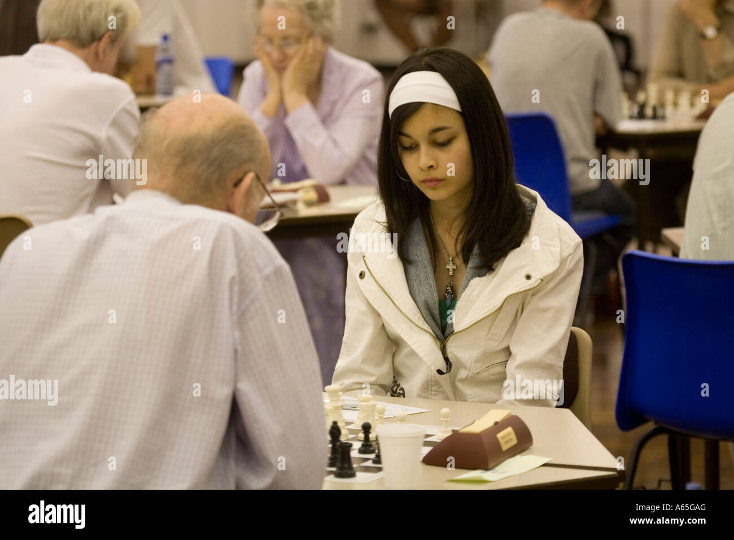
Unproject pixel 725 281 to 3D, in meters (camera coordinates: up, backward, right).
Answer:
(-0.03, -2.59, 0.90)

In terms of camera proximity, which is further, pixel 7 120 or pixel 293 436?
pixel 7 120

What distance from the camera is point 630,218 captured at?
5.19 m

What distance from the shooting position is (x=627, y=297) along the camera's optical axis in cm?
280

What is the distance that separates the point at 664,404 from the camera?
272 centimetres

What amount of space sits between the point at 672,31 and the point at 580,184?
176 centimetres

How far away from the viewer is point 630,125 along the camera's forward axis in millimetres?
5750

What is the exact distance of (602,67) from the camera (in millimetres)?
5094

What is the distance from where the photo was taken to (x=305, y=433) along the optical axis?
5.10 ft

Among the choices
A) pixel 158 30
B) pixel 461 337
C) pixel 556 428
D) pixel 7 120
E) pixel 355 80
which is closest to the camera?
pixel 556 428

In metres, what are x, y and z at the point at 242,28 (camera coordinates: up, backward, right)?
(2.71, -11.57, -1.40)

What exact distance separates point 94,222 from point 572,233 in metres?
1.24

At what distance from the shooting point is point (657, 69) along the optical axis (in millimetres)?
6473

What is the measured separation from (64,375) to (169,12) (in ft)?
17.5

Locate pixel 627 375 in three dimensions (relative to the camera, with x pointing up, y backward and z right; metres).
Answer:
(-0.29, -2.84, 0.72)

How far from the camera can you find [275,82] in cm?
452

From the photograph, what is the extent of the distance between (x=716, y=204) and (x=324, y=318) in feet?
6.97

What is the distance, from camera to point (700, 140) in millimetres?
3076

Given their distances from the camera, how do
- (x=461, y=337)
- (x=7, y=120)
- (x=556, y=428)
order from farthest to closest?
(x=7, y=120) > (x=461, y=337) > (x=556, y=428)

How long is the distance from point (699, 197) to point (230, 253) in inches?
73.1

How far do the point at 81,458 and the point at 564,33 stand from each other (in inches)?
159
